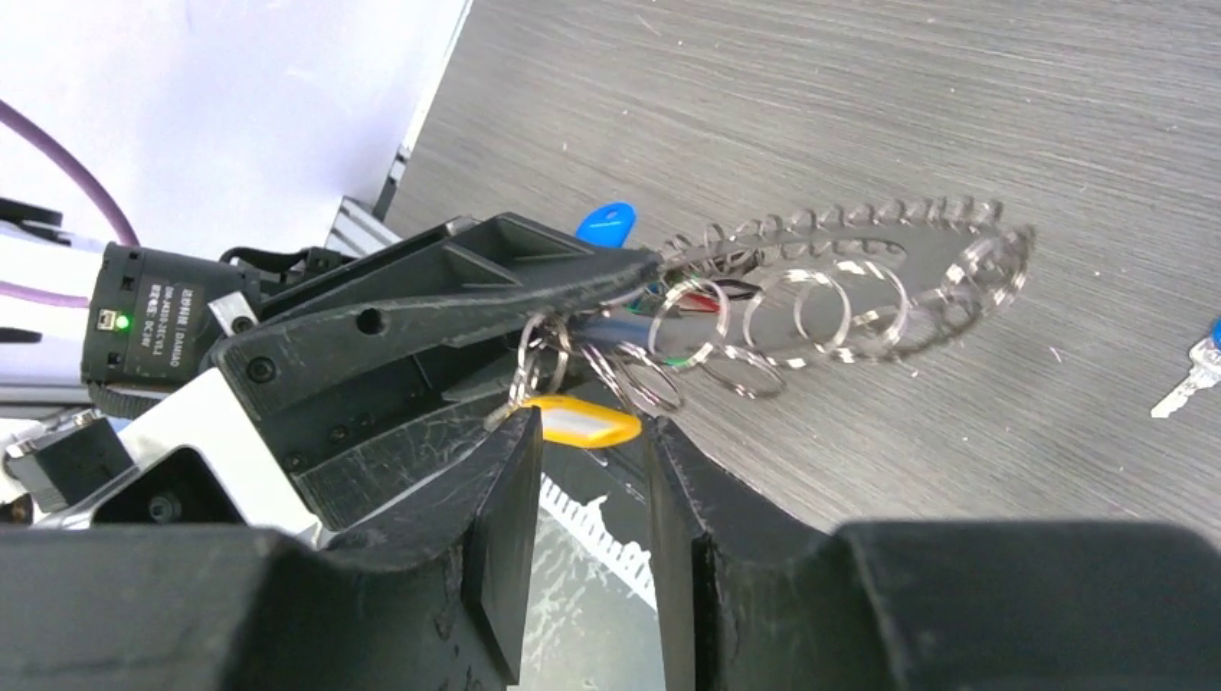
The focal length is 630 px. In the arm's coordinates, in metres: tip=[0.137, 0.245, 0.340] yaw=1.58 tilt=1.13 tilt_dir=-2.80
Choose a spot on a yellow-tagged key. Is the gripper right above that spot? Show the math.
Yellow-tagged key: pixel (582, 425)
Going straight down, the gripper lands at: (874, 440)
Error right in the picture ≈ -0.019 m
Error up in the picture ≈ 0.002 m
Picture right, in the arm's axes = (cos(yaw), sin(yaw)) = (cos(1.58), sin(1.58)) = (-0.009, 1.000)
Picture up, in the arm's axes = (-sin(yaw), cos(yaw)) = (-1.000, -0.009)
Move = error right * picture right + error up * picture up = -0.019 * (-0.009, 1.000) + 0.002 * (-1.000, -0.009) = (-0.002, -0.019) m
Goal = tip + move = (0.137, 0.245) + (-0.002, -0.019) = (0.135, 0.226) m
Distance to move = sqrt((-0.002)^2 + (-0.019)^2) = 0.019 m
Lined up (within 0.02 m)? 0.019 < 0.02, so yes
